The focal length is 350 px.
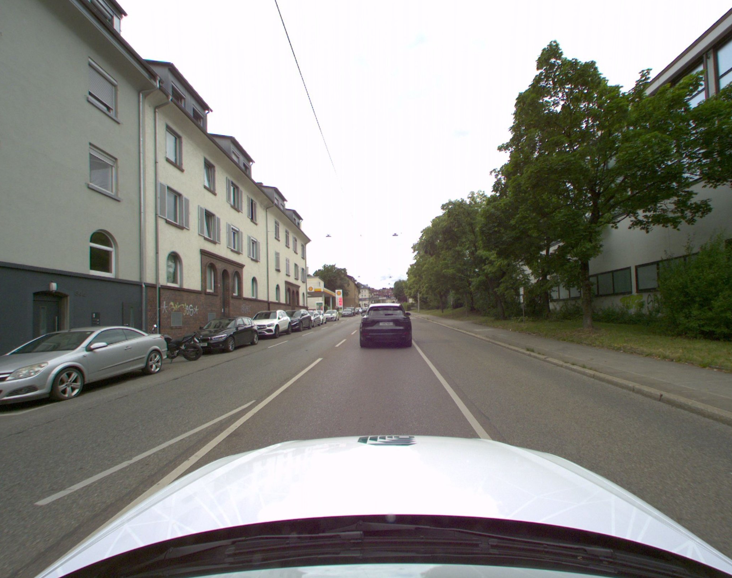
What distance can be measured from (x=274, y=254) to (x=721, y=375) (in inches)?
1268

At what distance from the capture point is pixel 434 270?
34.9 metres

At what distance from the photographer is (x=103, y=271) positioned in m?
15.9

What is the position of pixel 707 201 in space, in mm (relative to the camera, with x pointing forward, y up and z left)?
(12787, 3299, -13059)

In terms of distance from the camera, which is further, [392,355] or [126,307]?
[126,307]

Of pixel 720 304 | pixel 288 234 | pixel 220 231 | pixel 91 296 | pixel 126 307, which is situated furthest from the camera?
pixel 288 234

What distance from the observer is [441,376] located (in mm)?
7320

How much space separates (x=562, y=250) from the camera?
499 inches

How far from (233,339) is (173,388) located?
7221 millimetres

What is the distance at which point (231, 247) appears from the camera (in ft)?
81.7

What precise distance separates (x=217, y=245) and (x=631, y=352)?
71.5 feet

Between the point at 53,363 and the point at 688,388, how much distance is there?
36.8 feet

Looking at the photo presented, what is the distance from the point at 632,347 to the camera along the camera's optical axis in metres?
8.91

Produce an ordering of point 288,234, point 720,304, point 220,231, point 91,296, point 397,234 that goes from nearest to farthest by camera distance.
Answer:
point 720,304
point 91,296
point 220,231
point 397,234
point 288,234

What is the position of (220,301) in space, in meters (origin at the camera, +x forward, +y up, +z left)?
(22.32, -0.82, 9.16)

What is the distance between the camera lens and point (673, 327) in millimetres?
10310

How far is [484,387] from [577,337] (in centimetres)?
755

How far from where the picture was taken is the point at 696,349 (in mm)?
7581

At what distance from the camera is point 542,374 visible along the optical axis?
23.9ft

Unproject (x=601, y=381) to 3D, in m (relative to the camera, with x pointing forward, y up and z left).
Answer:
(6.43, -1.78, -4.57)

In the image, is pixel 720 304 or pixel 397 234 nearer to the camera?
pixel 720 304

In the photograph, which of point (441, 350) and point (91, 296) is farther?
point (91, 296)

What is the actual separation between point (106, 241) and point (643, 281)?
2499 cm
